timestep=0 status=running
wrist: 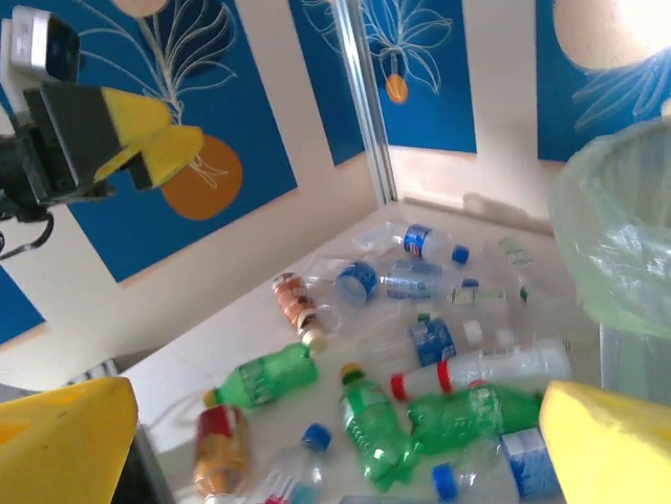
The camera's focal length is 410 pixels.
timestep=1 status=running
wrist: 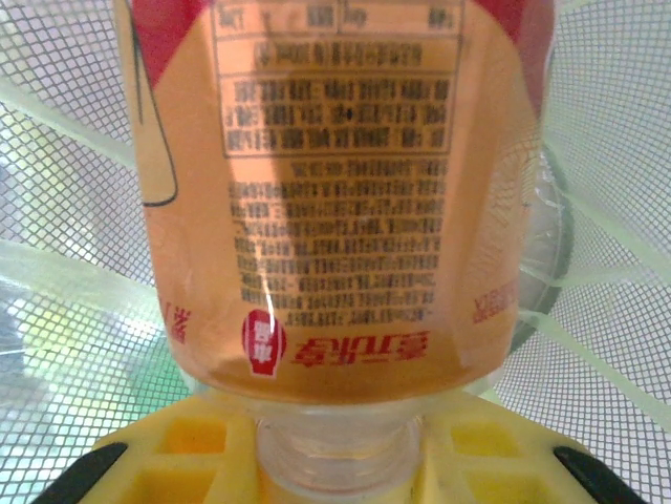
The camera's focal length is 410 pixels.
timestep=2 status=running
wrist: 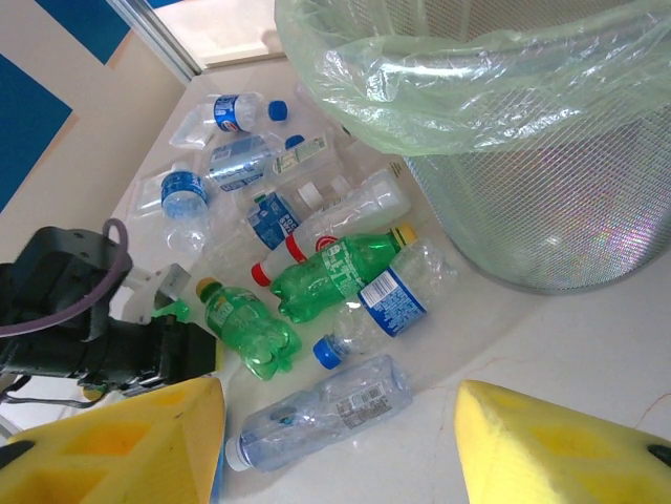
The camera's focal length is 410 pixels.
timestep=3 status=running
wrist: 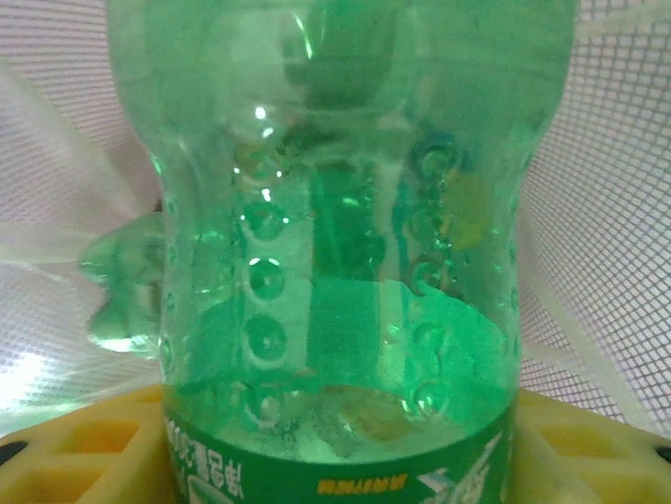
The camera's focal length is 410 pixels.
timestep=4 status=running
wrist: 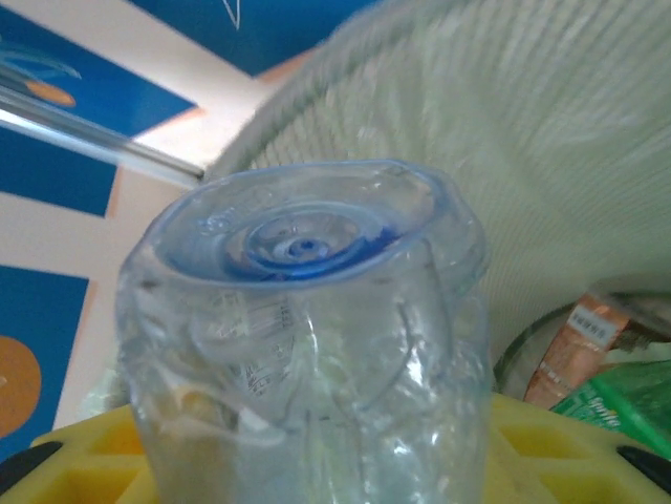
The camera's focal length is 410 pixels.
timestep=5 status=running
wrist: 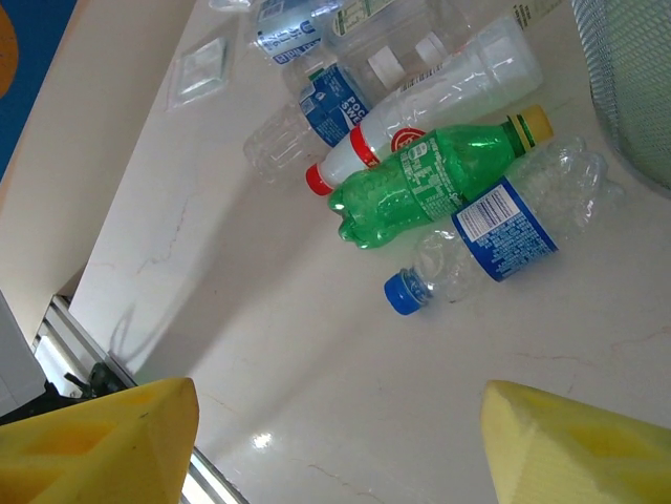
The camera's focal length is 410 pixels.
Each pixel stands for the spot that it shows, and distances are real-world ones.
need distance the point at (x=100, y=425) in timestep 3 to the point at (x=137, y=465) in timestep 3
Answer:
About 1.7 cm
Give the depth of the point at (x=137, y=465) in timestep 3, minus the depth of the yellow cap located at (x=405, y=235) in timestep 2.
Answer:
-35.4 cm
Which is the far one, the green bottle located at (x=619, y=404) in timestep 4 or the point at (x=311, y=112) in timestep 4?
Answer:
The green bottle located at (x=619, y=404) in timestep 4
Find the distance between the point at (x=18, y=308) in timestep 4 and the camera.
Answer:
About 63.8 cm
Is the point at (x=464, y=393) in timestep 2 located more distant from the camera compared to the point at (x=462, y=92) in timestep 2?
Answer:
No
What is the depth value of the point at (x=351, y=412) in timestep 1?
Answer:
About 6.2 cm
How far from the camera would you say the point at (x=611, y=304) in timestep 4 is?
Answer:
About 23.7 cm
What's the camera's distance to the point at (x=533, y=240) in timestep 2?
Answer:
About 28.3 cm
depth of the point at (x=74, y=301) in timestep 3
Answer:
About 19.0 cm
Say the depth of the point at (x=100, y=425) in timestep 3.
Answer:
About 7.2 cm
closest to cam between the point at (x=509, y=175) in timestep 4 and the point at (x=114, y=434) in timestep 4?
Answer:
The point at (x=114, y=434) in timestep 4
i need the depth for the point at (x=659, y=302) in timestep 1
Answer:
About 26.7 cm
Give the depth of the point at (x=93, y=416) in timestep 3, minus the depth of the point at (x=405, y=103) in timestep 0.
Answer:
-81.5 cm
